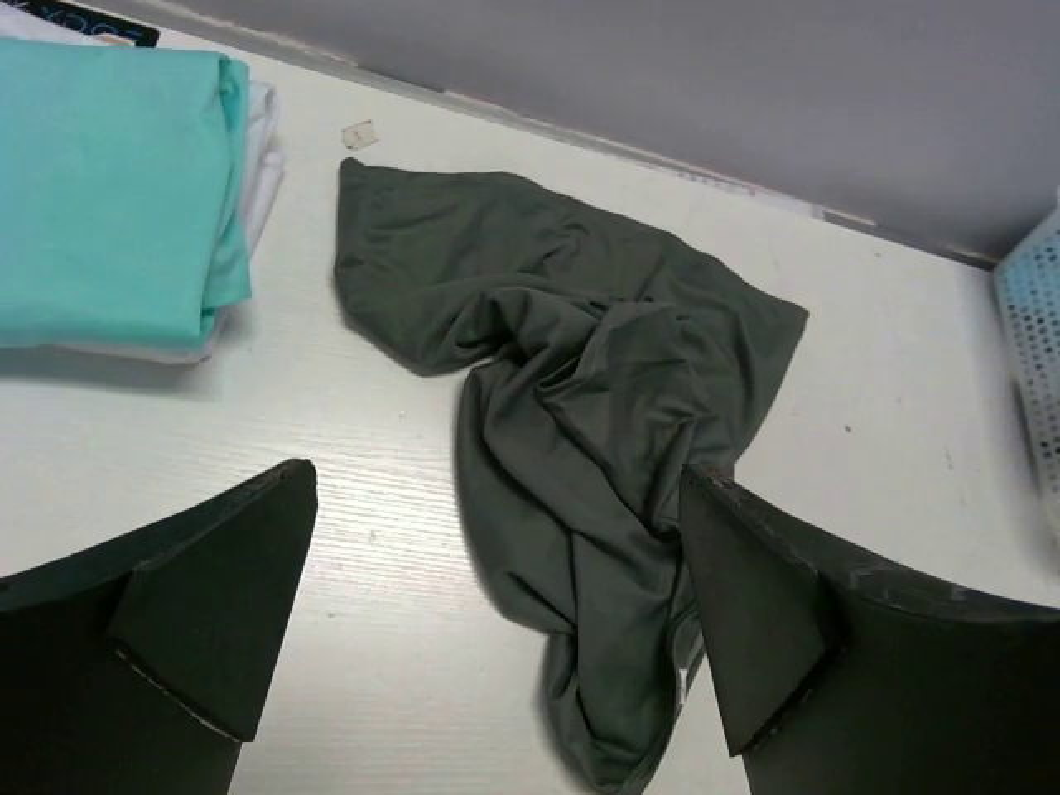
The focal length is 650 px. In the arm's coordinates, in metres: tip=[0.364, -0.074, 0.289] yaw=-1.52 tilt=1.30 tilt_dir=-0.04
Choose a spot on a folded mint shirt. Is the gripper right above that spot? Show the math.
Folded mint shirt: pixel (100, 189)
Where the gripper would land: (357, 599)
Offset right in the picture ≈ -0.169 m
Offset up in the picture ≈ 0.202 m
Picture right, in the arm's axes = (cos(yaw), sin(yaw)) = (cos(-1.52), sin(-1.52)) = (0.051, -0.999)
Picture up, in the arm's axes = (-sin(yaw), cos(yaw)) = (0.999, 0.051)
Move = offset right × picture right + offset up × picture up = -0.169 × (0.051, -0.999) + 0.202 × (0.999, 0.051) = (0.193, 0.179) m
Target = tip + move = (0.364, -0.074) + (0.193, 0.179) = (0.557, 0.105) m
Distance to move = √(0.193² + 0.179²) = 0.263 m
Lined up (within 0.02 m)? 0.263 ≥ 0.02, so no
